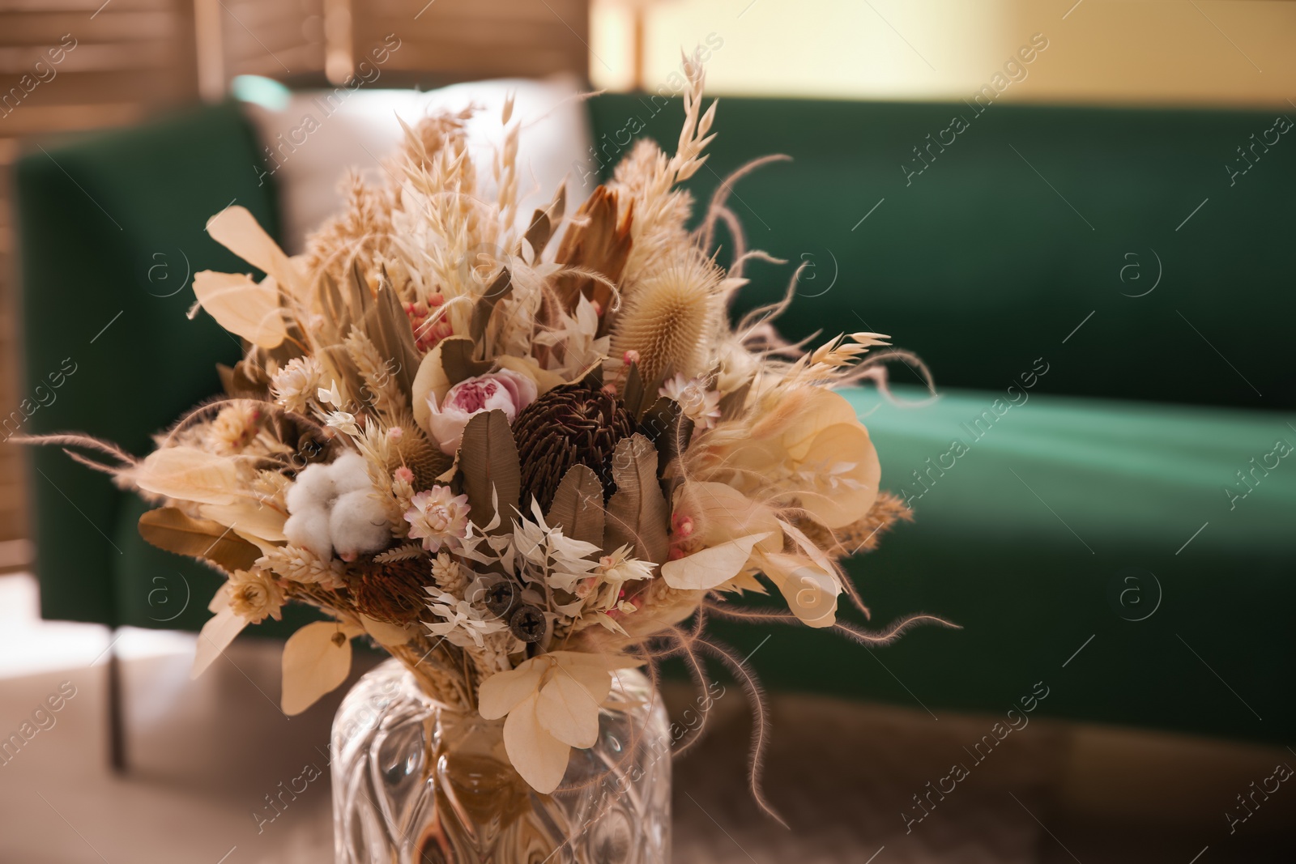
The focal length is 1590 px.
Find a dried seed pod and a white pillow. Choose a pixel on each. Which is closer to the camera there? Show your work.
Dried seed pod: at (568, 436), depth ≈ 77.9 cm
White pillow: at (376, 135), depth ≈ 192.9 cm
Depths: 77.9 < 192.9
Closer to the camera: dried seed pod
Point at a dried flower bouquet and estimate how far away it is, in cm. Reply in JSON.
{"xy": [513, 443], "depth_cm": 77.3}
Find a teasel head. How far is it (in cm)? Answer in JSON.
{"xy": [671, 317], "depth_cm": 81.0}
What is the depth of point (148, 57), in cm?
262.0
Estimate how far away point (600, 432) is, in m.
0.782
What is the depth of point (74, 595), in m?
1.651
